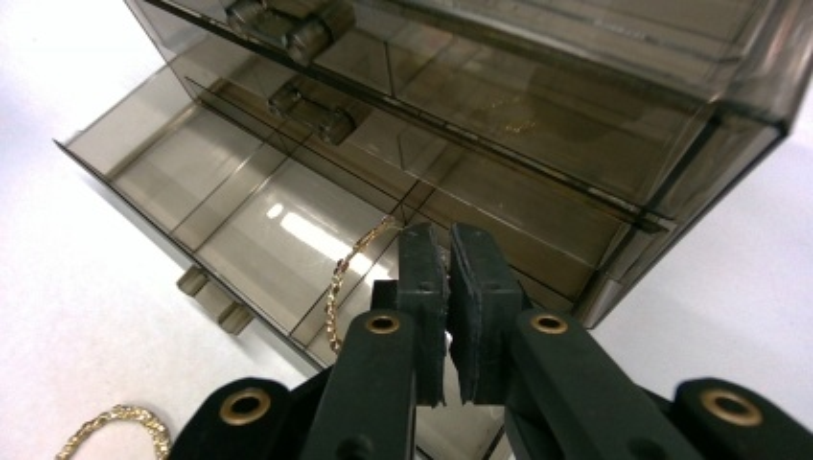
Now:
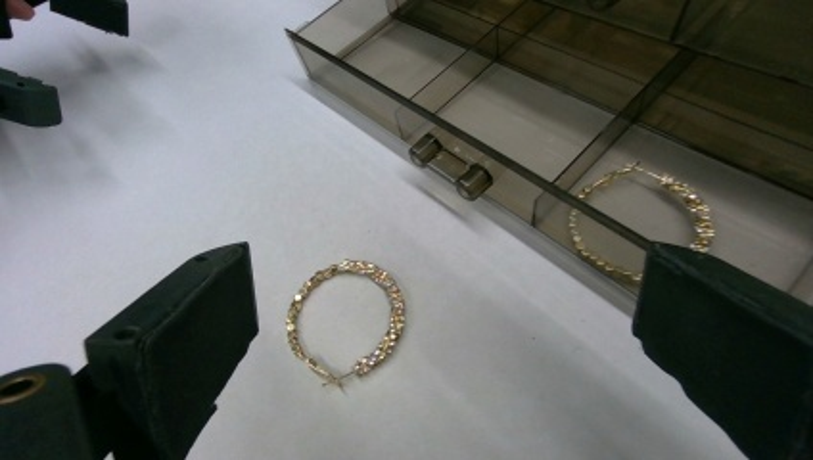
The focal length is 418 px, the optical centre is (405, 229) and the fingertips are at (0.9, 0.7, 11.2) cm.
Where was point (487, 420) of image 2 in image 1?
out of view
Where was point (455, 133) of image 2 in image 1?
[210, 274]
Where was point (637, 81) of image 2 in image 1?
[392, 196]
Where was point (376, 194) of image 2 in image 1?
[160, 320]
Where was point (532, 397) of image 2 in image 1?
out of view
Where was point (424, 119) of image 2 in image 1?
[183, 255]
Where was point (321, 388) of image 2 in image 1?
out of view
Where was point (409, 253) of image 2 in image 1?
[185, 389]
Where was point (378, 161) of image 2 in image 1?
[165, 279]
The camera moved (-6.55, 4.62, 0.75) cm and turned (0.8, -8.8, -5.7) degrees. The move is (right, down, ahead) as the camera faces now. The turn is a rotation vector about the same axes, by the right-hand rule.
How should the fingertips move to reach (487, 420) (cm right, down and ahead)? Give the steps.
Same point in image 1: out of view, so can't triangulate
Depth: about 12.4 cm
Right of the camera = (x - centre x) * depth / focal length = (487 - 405) * 12.4 / 418 = 2.4 cm
Down from the camera = (y - centre y) * depth / focal length = (420 - 229) * 12.4 / 418 = 5.7 cm
From the fingertips = (right, down, depth) - fingertips = (2.4, 5.7, 12.4) - (0.9, 0.7, 11.2) = (1.5, 5.0, 1.2) cm
Between the fingers? no
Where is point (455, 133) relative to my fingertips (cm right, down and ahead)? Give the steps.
Same point in image 1: (210, 274)
Lens distortion: small
Without the rotation = (210, 274) rotated by (-0.8, 8.8, 5.7) degrees = (280, 262)
Disparity in x = 280 - 455 = -175 px
Pixels from centre = 280 - 405 = -125 px
Depth = (focal length * move right - pixels from centre * move ahead) / disparity = (418 * (-6.55) - (-125) * 0.75) / (-175) = (-2737.9 - (-93.75)) / (-175) = -2644.15 / (-175) = 15.1 cm
Right of the camera = (x - centre x) * depth / focal length = (455 - 405) * 15.1 / 418 = 1.8 cm
Down from the camera = (y - centre y) * depth / focal length = (133 - 229) * 15.1 / 418 = -3.5 cm
From the fingertips = (right, down, depth) - fingertips = (1.8, -3.5, 15.1) - (0.9, 0.7, 11.2) = (0.9, -4.2, 3.9) cm
Between the fingers? no
